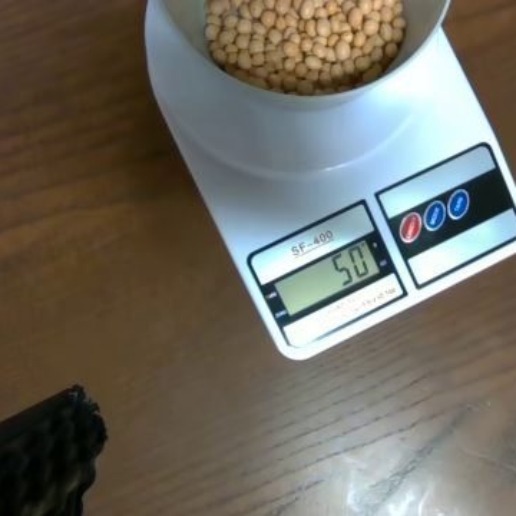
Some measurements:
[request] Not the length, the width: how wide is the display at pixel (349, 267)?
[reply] 1.8 centimetres
